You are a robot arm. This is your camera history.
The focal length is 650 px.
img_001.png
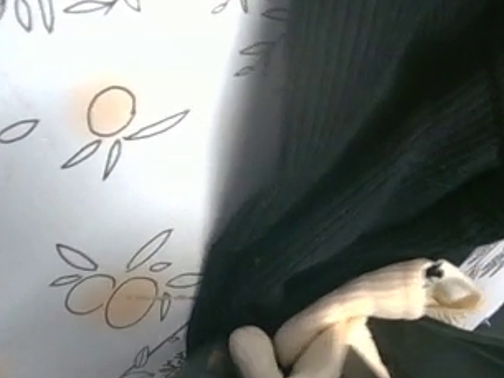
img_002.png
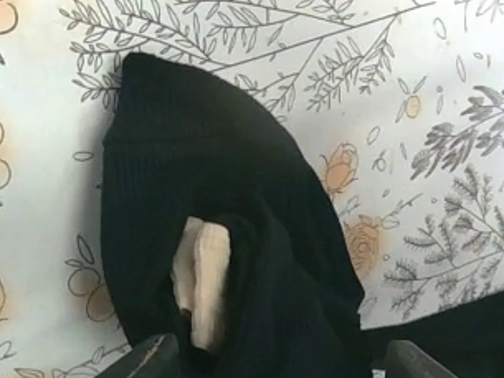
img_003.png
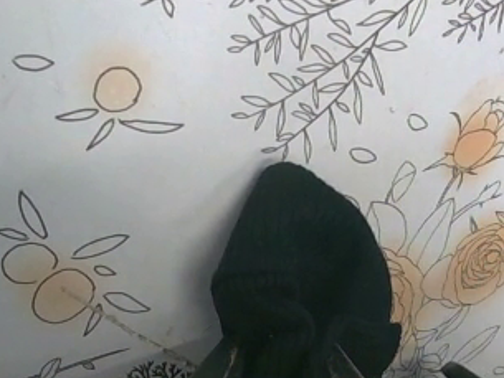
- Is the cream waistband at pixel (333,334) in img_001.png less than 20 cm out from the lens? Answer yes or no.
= Yes
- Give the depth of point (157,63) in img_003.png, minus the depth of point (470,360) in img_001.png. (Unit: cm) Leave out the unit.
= -3.8
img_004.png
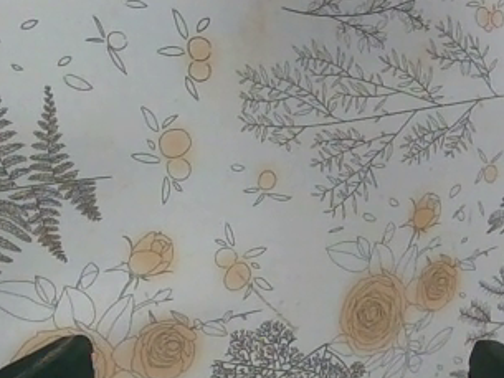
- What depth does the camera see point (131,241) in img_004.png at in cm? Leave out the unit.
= 24.9
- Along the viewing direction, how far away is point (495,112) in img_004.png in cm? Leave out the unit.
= 33.1
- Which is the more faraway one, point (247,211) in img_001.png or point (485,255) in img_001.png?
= point (485,255) in img_001.png
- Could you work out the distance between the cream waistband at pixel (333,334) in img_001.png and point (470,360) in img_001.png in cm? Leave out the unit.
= 4.9
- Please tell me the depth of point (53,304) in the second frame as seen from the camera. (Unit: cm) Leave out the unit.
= 18.7
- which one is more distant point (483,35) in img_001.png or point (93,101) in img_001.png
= point (483,35) in img_001.png
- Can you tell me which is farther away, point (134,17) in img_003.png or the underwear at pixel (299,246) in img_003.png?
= underwear at pixel (299,246) in img_003.png
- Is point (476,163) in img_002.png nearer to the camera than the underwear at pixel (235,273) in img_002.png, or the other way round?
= underwear at pixel (235,273) in img_002.png
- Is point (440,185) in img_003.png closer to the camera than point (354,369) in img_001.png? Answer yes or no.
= No
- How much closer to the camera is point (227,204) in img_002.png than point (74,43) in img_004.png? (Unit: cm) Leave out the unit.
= 4.3
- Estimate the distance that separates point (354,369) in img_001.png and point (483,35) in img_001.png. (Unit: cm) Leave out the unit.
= 6.8
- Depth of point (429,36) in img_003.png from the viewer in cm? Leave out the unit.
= 14.4
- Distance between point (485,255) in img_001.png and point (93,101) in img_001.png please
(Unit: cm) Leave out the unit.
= 15.7
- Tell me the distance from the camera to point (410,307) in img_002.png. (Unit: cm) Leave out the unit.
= 30.4
